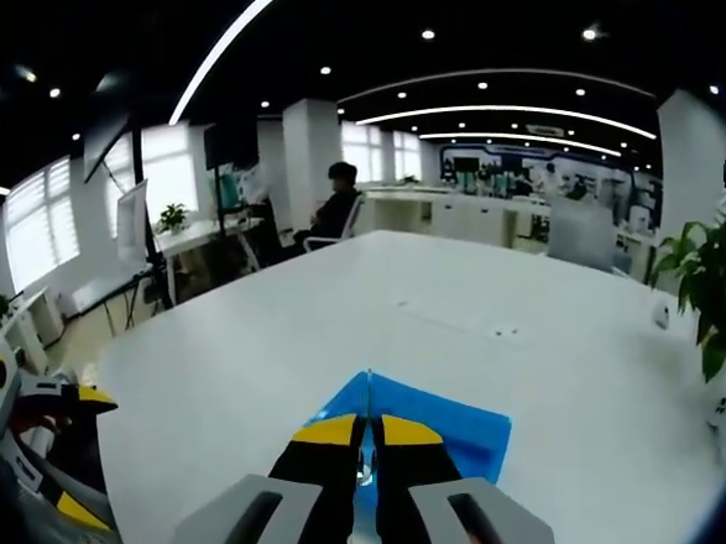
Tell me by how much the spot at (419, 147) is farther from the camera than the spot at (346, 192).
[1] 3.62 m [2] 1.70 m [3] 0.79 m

[1] 3.62 m

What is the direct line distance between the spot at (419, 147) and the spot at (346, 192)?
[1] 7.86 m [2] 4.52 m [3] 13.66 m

[2] 4.52 m

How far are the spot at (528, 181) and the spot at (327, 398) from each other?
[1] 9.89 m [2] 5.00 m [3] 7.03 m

[2] 5.00 m

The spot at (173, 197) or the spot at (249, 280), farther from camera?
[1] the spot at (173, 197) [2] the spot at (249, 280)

[1] the spot at (173, 197)

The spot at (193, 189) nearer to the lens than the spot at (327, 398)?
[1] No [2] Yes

[1] No

